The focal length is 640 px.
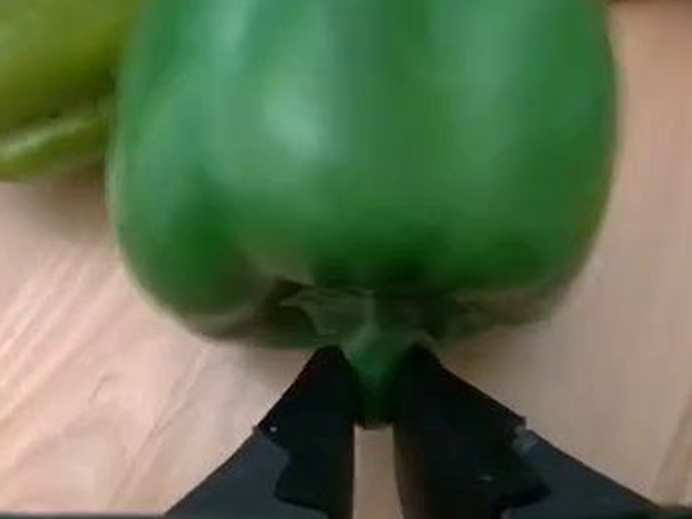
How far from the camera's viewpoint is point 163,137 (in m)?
0.088

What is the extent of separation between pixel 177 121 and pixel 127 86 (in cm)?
1.6

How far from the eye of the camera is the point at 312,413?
7.7cm

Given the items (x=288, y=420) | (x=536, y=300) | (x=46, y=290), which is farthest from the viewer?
(x=46, y=290)

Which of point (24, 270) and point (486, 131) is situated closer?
point (486, 131)

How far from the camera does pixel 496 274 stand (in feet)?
0.284

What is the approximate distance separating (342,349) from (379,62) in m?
0.044

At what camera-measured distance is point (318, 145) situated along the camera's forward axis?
3.11 inches

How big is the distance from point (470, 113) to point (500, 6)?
1.6 centimetres

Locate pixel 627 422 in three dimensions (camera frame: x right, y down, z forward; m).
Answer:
(0.055, 0.032, 0.129)

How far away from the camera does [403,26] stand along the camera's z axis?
0.272 feet

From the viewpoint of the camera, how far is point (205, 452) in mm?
131

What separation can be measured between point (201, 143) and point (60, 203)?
0.082 m

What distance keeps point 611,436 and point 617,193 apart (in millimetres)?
52

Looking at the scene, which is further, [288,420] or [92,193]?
[92,193]

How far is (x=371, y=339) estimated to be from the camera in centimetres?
10.0

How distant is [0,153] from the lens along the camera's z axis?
0.385ft

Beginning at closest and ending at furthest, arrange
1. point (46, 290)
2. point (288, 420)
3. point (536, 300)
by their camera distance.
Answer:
point (288, 420), point (536, 300), point (46, 290)

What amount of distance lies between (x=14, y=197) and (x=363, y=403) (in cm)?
10.6

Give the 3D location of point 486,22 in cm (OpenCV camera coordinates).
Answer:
(1.8, -3.1, 8.6)

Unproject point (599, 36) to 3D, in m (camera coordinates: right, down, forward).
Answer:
(0.036, -0.032, 0.095)

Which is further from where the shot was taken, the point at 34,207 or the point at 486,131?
the point at 34,207

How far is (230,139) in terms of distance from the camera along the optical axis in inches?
3.27
